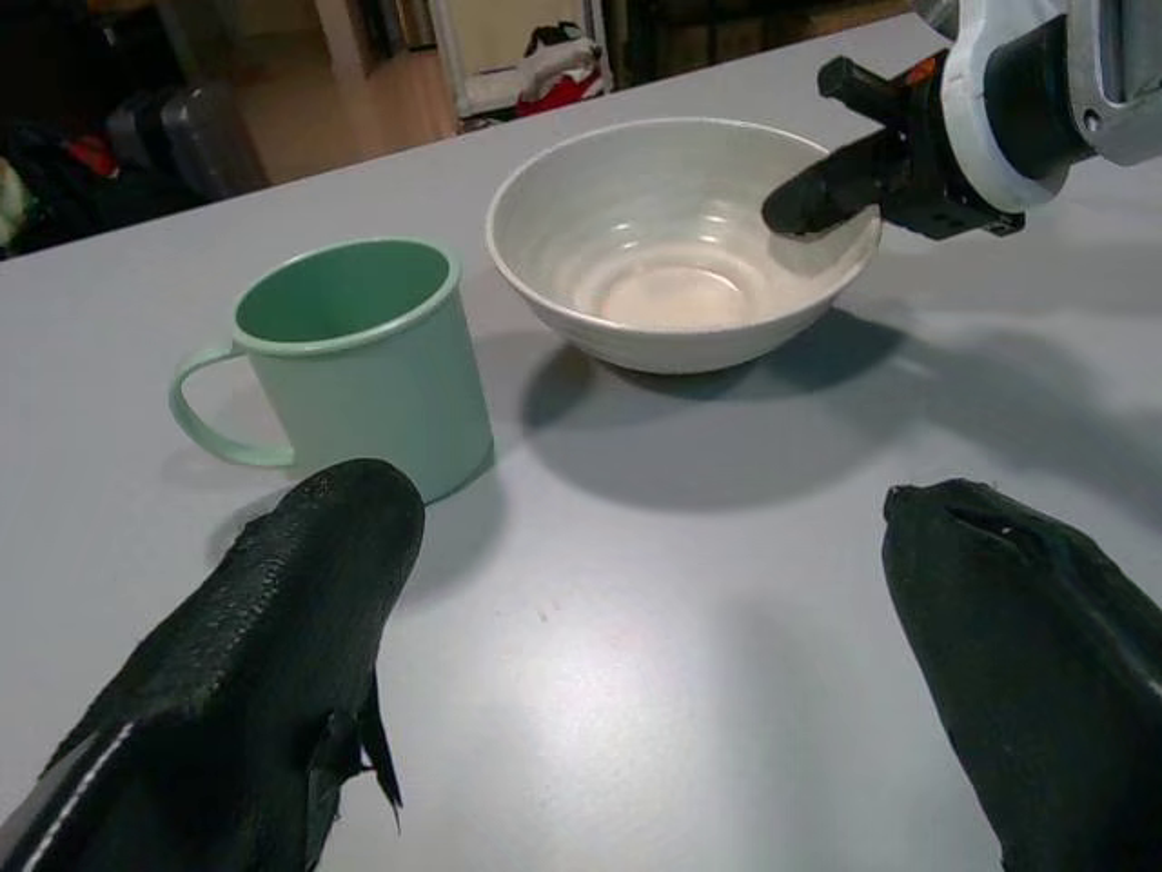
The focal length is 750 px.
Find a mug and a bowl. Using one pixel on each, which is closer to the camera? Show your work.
Mug: pixel (320, 318), depth ~ 30.0 cm
Bowl: pixel (630, 237), depth ~ 38.2 cm
Comparison: 30.0 < 38.2
Closer to the camera: mug
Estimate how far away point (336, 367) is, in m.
0.241
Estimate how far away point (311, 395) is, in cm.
24.7
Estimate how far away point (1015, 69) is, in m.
0.232
